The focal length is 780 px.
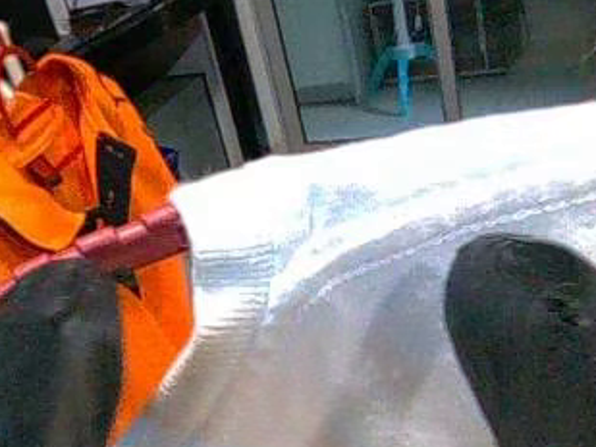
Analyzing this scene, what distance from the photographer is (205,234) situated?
108 millimetres

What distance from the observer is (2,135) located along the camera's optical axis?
588 millimetres

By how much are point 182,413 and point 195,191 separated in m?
0.033

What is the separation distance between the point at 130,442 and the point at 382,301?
4.3 cm

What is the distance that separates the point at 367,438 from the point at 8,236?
48.0cm

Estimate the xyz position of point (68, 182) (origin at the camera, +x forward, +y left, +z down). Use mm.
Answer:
(627, 189, -34)

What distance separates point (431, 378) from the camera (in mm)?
119

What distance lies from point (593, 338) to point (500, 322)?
0.048 ft

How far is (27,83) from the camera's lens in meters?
0.617

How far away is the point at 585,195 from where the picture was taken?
4.52 inches

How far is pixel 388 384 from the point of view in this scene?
120 mm

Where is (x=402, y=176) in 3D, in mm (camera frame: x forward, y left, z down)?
(115, -15, -7)

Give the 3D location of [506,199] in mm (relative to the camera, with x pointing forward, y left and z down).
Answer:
(114, -29, -3)

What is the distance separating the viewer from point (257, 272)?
0.361 feet

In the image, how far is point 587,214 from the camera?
11.5 cm

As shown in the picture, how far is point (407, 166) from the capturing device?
11.6 cm
